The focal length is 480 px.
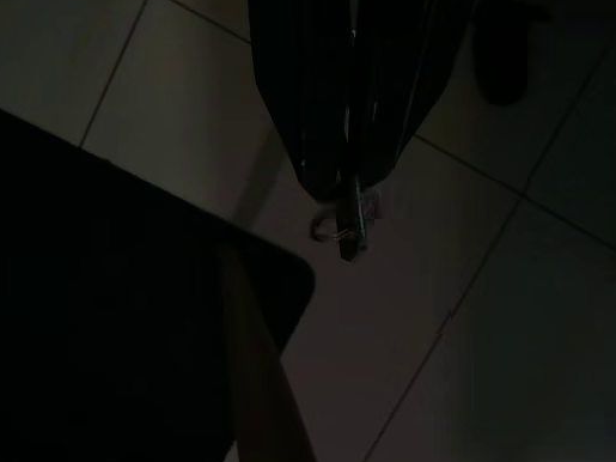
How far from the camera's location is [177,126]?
2.175 feet

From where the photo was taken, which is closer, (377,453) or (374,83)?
(374,83)

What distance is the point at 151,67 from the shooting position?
2.143ft

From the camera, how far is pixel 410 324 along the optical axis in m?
0.736

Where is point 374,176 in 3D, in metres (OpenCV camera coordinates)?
(0.013, -0.010, 0.091)

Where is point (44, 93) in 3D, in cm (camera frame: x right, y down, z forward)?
(-36.9, -19.2, 65.8)

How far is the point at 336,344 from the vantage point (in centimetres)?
73.2

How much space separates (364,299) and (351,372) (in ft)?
0.405

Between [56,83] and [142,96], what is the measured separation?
4.82 inches

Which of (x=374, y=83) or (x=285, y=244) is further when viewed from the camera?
(x=285, y=244)

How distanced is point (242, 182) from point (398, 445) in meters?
0.506

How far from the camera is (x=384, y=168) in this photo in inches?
3.52

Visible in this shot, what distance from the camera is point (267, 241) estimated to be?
0.691 meters

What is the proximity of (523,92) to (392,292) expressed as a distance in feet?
1.117

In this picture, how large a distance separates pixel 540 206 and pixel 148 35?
612 mm

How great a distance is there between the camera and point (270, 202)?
0.686 meters

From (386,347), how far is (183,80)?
497 mm

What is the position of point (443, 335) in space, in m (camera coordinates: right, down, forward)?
(0.213, 0.165, 0.746)

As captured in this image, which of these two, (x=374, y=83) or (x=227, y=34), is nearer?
(x=374, y=83)

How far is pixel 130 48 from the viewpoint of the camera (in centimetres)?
65.0

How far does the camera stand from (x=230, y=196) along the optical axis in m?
0.682
